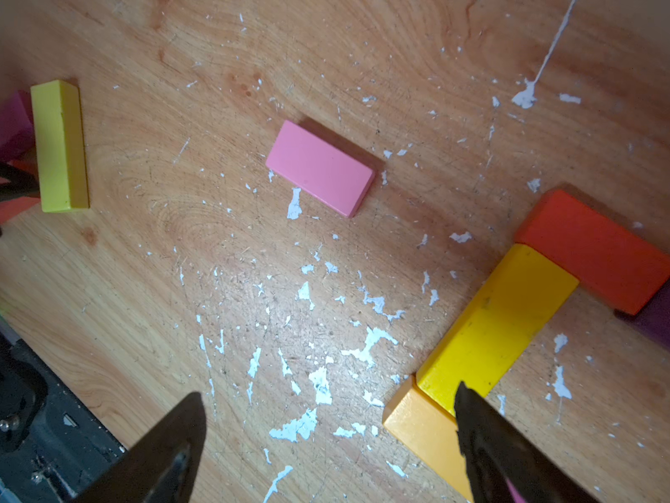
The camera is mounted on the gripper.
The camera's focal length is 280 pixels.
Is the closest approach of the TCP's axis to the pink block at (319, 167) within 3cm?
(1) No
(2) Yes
(1) No
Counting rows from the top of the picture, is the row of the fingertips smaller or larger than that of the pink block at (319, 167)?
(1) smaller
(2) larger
(2) larger
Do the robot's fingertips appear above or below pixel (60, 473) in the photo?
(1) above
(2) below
(1) above
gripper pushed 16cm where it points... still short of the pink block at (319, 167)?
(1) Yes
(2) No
(2) No
